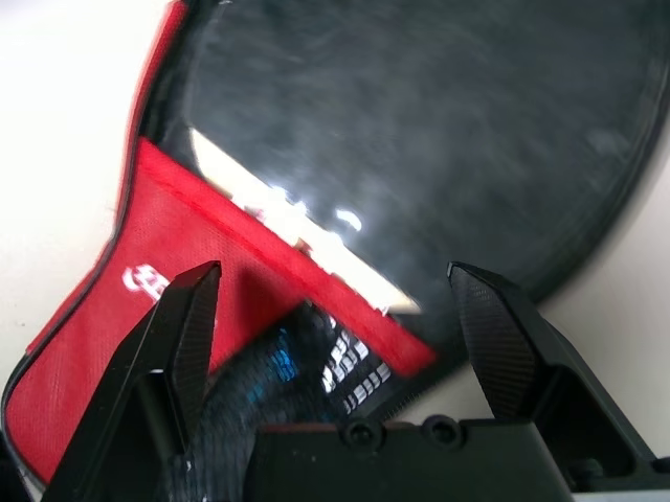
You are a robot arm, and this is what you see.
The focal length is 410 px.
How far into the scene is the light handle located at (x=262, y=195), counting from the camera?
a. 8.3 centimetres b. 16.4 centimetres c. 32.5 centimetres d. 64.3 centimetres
b
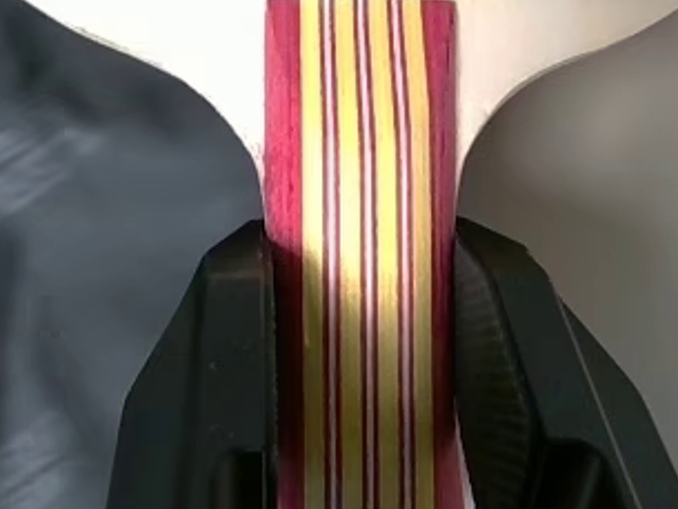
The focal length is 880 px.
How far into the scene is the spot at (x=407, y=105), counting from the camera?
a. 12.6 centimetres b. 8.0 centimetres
a
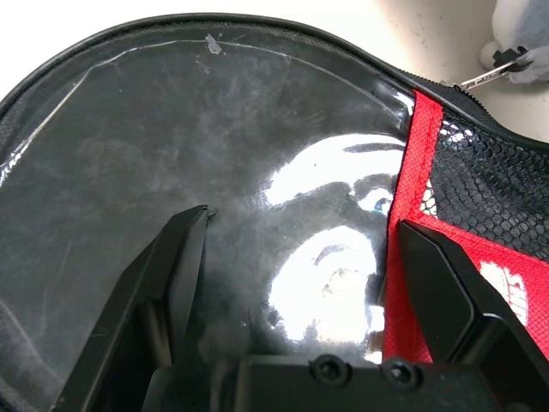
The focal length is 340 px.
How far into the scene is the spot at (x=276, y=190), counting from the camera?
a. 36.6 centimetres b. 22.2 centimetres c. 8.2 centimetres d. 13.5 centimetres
d
